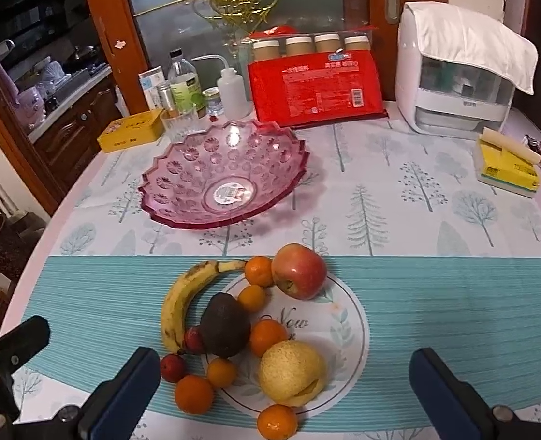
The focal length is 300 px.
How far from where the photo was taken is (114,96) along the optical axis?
1.696 metres

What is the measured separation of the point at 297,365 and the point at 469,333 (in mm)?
234

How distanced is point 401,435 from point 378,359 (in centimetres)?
9.5

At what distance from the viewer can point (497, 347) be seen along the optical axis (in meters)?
0.266

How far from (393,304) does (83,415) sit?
35.2 cm

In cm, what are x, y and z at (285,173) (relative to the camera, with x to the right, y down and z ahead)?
(2.4, -7.6, 47.2)

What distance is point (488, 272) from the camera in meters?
0.341

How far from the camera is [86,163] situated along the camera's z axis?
4.904 ft

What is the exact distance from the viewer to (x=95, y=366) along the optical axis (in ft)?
1.069

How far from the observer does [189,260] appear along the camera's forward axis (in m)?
0.427

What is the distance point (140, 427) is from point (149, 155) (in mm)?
575

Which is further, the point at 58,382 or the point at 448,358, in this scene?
the point at 58,382

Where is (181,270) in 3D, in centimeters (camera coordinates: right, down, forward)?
(-13.2, 7.2, 41.5)

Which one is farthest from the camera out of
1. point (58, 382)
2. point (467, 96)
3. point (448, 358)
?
point (467, 96)

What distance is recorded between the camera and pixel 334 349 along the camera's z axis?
0.310 meters

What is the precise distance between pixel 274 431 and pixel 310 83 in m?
0.596

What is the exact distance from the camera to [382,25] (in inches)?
22.60

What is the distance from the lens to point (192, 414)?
259mm

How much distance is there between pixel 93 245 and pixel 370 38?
708mm

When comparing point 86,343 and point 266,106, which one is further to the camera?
point 266,106

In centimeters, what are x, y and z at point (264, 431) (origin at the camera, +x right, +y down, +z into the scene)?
(-0.9, 20.2, 23.2)

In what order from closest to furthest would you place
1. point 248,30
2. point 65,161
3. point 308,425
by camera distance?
point 308,425 → point 248,30 → point 65,161

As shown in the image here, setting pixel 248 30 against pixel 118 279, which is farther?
pixel 248 30
